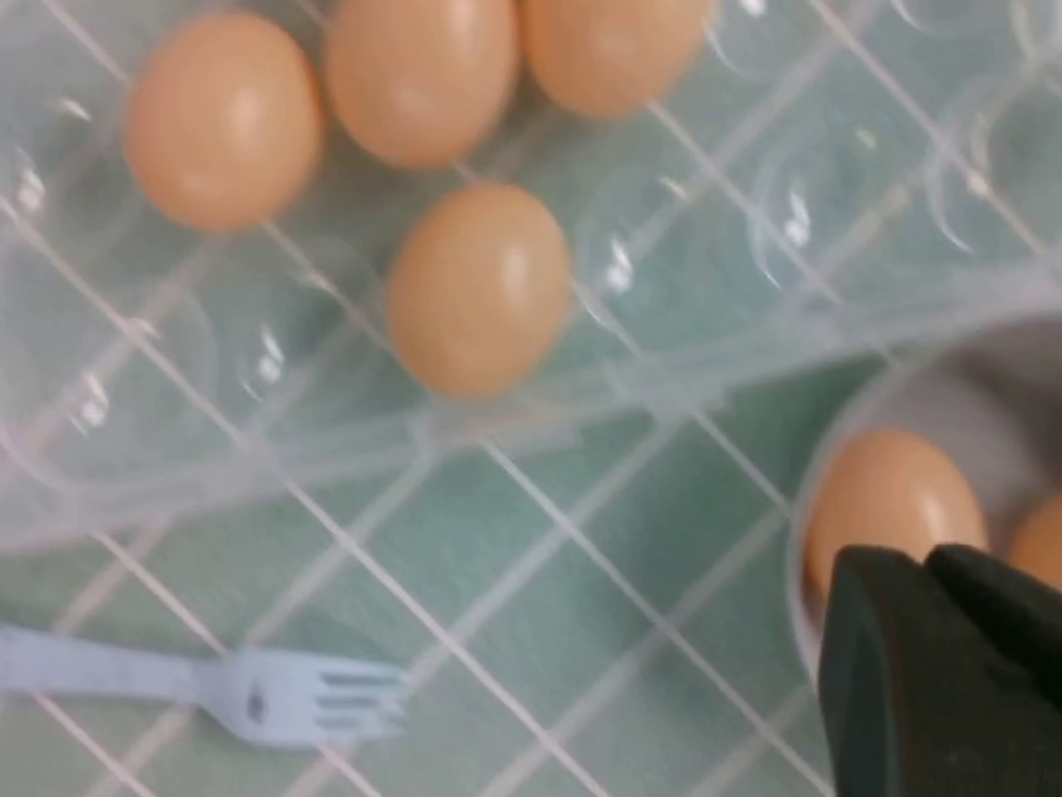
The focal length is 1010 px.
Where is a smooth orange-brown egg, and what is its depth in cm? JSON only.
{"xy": [482, 278], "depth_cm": 23.1}
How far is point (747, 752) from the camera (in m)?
0.282
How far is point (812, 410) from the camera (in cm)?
27.4
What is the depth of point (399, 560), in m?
0.282
